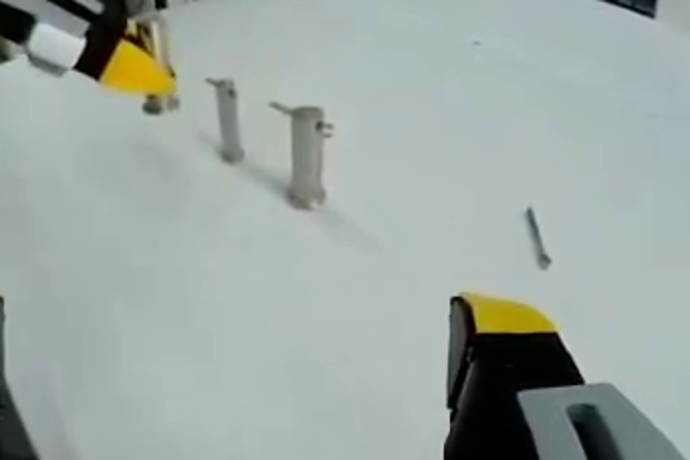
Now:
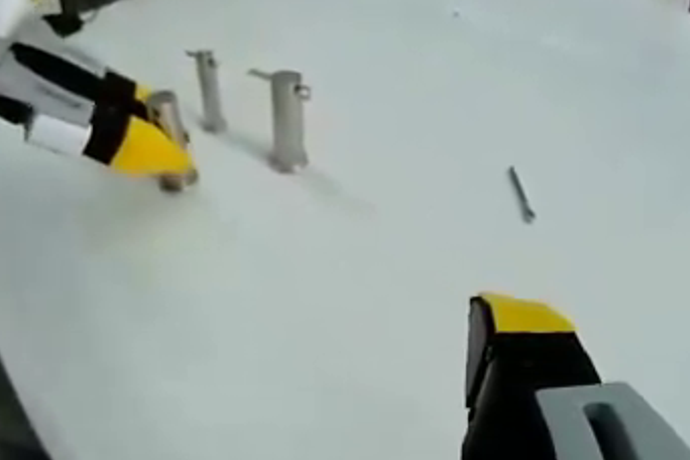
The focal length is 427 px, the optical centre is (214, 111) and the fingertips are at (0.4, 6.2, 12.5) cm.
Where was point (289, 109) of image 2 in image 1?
[310, 146]
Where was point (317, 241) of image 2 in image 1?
[330, 279]
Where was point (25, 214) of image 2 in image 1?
[35, 232]
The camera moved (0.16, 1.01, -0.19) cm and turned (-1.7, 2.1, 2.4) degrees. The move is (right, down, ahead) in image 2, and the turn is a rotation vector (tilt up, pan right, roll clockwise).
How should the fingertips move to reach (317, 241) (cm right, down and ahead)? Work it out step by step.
Match in image 1: (330, 279)
Lens distortion: too large to triangulate
Estimated depth ≈ 21.8 cm
Right of the camera ≈ 5.5 cm
Down from the camera ≈ 7.0 cm
Offset = (right, down, depth) − fingertips = (5.5, 7.0, 21.8) − (0.4, 6.2, 12.5) = (5.1, 0.8, 9.3) cm
Between the fingers? no
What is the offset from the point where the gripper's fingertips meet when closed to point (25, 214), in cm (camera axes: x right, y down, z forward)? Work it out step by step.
Match in image 1: (35, 232)
Lens distortion: too large to triangulate
Estimated depth ≈ 26.3 cm
Right of the camera ≈ -12.8 cm
Down from the camera ≈ 7.0 cm
Offset = (right, down, depth) − fingertips = (-12.8, 7.0, 26.3) − (0.4, 6.2, 12.5) = (-13.2, 0.8, 13.8) cm
Between the fingers? no
